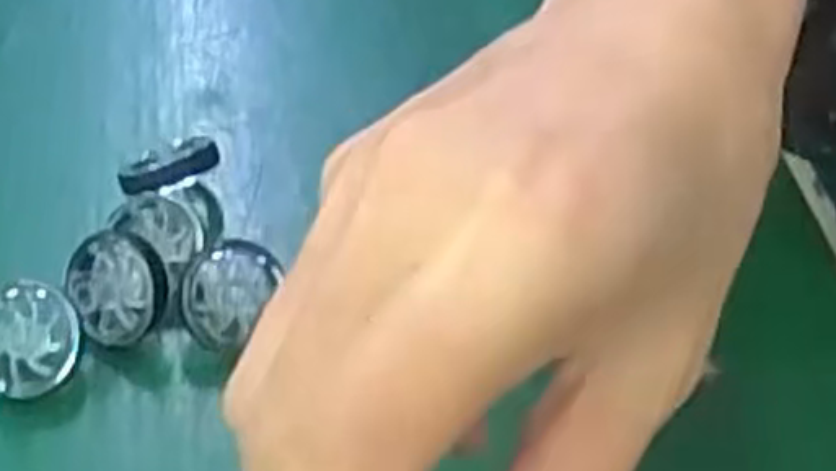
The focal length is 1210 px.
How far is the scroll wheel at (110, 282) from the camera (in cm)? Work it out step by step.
Edges: (116, 227), (116, 352)
True size ≈ 2.9 cm
Apparent size = 352 - 227 = 125 px
Depth = focal length × true size / apparent size = 1210 × 2.9 / 125 = 28.1 cm
